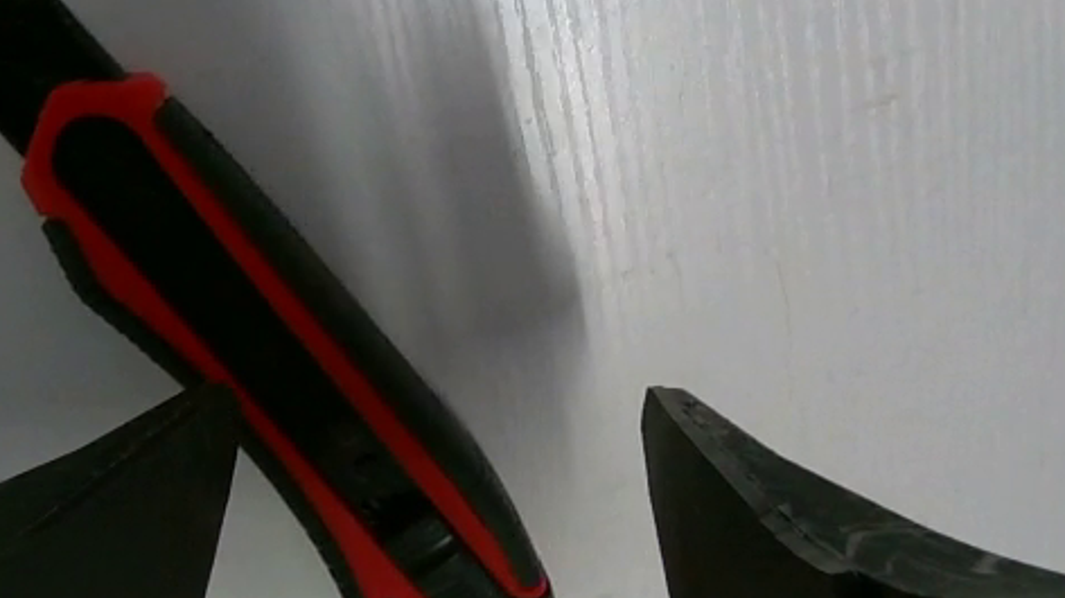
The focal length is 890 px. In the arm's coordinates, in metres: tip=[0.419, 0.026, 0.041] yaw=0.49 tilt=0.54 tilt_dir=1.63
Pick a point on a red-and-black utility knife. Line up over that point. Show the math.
Red-and-black utility knife: at (172, 242)
Where the gripper would land: (428, 386)
Gap right in the picture ≈ -0.039 m
Gap up in the picture ≈ 0.030 m
Picture right, in the arm's axes = (cos(yaw), sin(yaw)) = (cos(0.49), sin(0.49)) = (0.882, 0.471)
Picture up, in the arm's axes = (-sin(yaw), cos(yaw)) = (-0.471, 0.882)
Move = gap right × picture right + gap up × picture up = -0.039 × (0.882, 0.471) + 0.030 × (-0.471, 0.882) = (-0.049, 0.008) m
New position = tip + move = (0.419, 0.026) + (-0.049, 0.008) = (0.370, 0.034) m
Distance to move = √((-0.049)² + 0.008²) = 0.050 m
Lined up before the move (within 0.02 m)? 0.050 ≥ 0.02, so no
